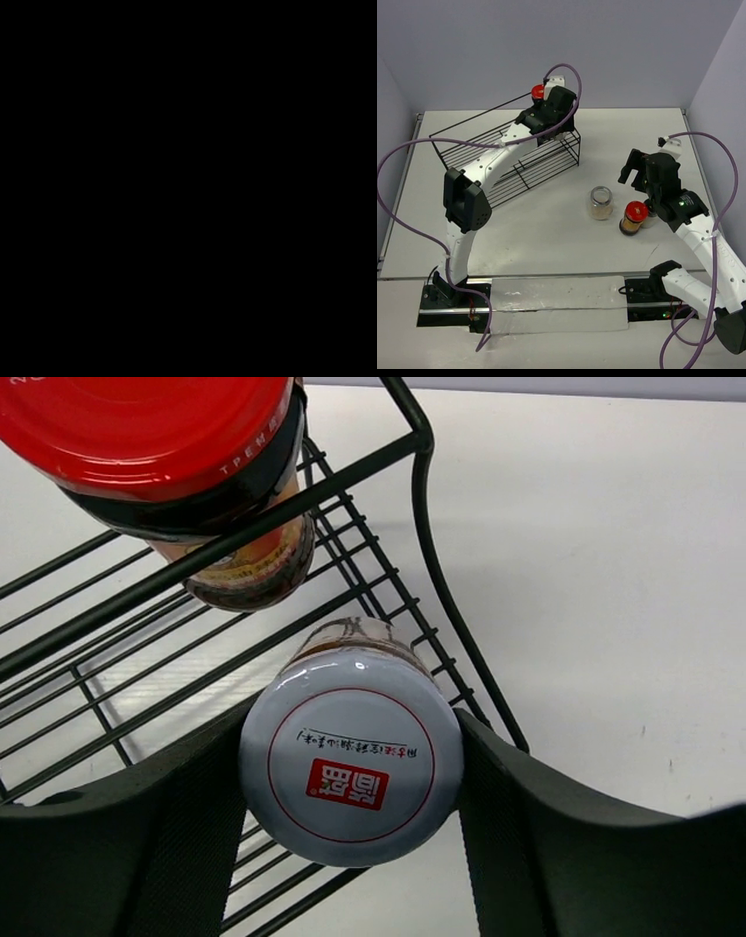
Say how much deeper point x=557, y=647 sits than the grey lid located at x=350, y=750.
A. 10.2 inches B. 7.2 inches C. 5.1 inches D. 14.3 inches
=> A
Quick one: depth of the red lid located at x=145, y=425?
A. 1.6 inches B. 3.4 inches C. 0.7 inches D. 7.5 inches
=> B
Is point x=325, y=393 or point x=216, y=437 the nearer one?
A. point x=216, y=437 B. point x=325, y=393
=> A
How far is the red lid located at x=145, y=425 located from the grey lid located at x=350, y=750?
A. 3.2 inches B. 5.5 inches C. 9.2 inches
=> A
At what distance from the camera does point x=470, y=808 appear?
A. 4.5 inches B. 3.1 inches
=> A
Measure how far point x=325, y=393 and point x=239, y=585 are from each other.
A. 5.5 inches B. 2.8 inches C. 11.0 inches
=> C
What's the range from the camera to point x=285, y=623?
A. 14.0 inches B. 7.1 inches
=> A
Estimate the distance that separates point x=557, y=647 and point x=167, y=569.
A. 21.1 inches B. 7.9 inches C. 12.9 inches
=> C
